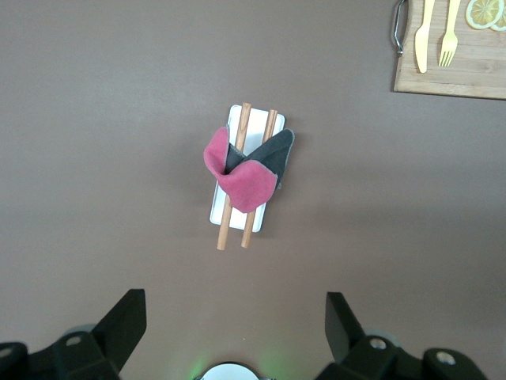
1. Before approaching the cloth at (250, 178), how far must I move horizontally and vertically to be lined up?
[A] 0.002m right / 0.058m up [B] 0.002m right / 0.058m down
[A] 0.002m right / 0.058m up
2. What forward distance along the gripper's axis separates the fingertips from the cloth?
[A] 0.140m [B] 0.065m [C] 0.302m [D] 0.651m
[C] 0.302m
